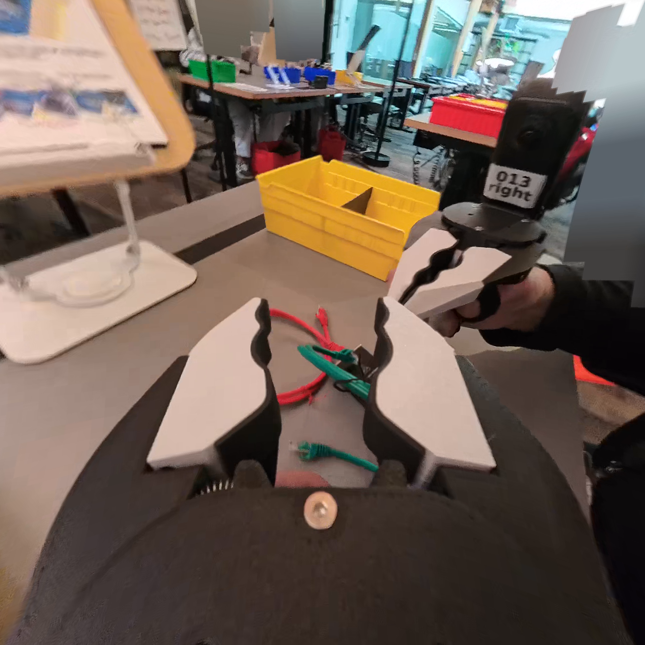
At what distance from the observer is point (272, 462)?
0.810 ft

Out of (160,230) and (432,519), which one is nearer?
(432,519)

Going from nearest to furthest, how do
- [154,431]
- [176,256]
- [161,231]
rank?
[154,431] → [176,256] → [161,231]

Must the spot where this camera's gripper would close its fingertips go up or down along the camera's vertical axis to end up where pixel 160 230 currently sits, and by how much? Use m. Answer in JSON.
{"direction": "up", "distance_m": 0.160}

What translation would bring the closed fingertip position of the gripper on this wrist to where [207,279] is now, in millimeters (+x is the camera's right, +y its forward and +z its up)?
(-181, 280, 57)

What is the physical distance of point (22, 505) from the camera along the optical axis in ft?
0.684

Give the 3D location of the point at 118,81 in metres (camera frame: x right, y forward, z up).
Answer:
(-0.224, 0.297, 0.264)

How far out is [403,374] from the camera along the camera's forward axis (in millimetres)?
83

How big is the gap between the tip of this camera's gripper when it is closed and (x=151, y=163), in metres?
0.303

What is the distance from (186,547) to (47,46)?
44.9 centimetres

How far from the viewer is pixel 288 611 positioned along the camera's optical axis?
0.126 feet

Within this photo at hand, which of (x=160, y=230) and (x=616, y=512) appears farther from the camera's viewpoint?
(x=160, y=230)

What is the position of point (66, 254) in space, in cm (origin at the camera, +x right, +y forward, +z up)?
(-40.1, 42.4, 10.7)

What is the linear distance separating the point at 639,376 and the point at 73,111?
0.669 metres

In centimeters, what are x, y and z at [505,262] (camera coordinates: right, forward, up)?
(12.5, 18.4, 4.1)

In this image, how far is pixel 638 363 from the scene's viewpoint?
0.982 ft

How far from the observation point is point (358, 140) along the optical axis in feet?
13.066

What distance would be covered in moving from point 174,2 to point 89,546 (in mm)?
1862

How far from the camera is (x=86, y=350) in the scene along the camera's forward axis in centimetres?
31.0

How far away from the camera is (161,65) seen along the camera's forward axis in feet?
14.155

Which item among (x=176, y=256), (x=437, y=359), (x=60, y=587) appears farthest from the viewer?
(x=176, y=256)

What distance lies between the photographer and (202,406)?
0.238 ft

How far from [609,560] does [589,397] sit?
1476 millimetres

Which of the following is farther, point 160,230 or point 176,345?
point 160,230

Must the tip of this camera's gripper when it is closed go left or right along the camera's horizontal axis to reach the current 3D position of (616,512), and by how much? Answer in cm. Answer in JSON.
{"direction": "right", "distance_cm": 26.8}

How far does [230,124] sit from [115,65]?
232.6cm

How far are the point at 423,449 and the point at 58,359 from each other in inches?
15.43
